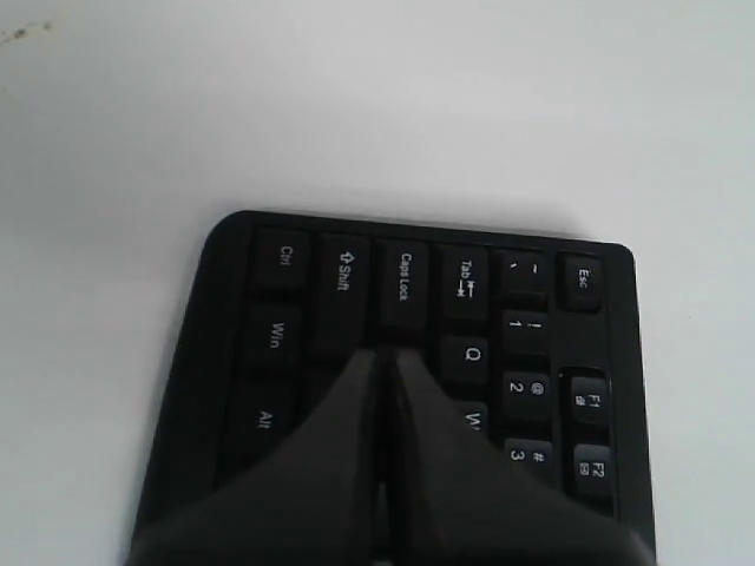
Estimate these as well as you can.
Question: If the arm reached for the image centre instead of the keyboard at <523, 323>, which way would it be off from the keyboard at <523, 323>, left or right?
Answer: left

Question: I want a half-size crop that excludes the part of the keyboard at <523, 323>. Which half do I discard, left or right?
Answer: right

